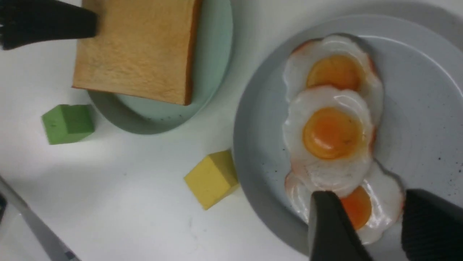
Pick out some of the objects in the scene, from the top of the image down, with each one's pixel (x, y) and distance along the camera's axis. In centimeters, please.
bread slice: [142, 48], 30.3 cm
light green plate: [213, 50], 30.7 cm
fried egg: [337, 61], 25.3 cm
green cube: [63, 124], 34.8 cm
fried egg: [328, 132], 24.0 cm
gray plate: [420, 139], 24.0 cm
yellow cube: [214, 178], 27.5 cm
fried egg: [376, 204], 24.9 cm

